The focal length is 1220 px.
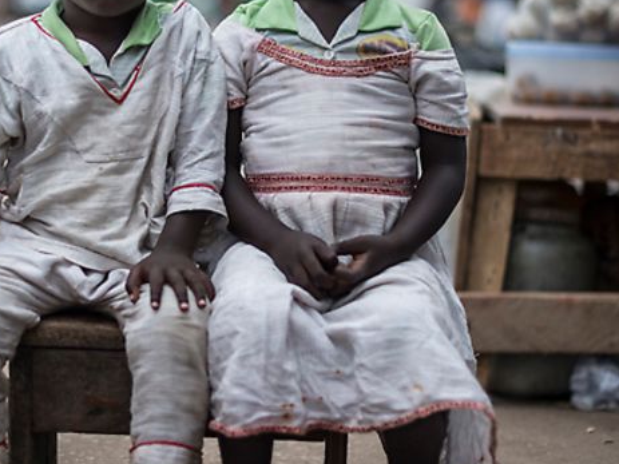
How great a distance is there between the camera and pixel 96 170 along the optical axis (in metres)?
2.25

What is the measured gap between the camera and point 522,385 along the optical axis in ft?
10.9

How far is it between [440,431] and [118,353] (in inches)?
22.9

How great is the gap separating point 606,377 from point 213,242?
54.0 inches

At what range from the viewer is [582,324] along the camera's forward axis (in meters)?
3.23

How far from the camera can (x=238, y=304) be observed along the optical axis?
211cm

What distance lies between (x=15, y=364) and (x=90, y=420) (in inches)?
6.7

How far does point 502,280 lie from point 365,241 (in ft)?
3.72

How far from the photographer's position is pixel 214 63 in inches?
92.3

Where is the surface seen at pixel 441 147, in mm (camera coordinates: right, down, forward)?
(257, -165, 2409)

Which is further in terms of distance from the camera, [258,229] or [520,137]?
[520,137]

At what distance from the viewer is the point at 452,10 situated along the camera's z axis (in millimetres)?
18754

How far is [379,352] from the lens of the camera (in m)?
2.11

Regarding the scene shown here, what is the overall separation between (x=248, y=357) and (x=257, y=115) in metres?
0.58

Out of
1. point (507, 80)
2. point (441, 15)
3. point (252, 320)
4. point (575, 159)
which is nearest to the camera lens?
point (252, 320)

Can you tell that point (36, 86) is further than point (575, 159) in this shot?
No

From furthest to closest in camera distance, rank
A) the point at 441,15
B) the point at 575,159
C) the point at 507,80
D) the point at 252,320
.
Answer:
the point at 441,15 → the point at 507,80 → the point at 575,159 → the point at 252,320

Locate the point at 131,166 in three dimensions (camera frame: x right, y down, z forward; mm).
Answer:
(-332, -122, 2262)

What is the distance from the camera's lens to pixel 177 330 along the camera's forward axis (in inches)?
81.8

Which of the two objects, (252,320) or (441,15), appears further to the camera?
(441,15)

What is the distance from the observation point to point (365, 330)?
213cm

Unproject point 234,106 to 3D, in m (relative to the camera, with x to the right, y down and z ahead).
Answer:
(-0.15, -0.25, 2.42)

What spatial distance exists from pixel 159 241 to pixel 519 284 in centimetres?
143
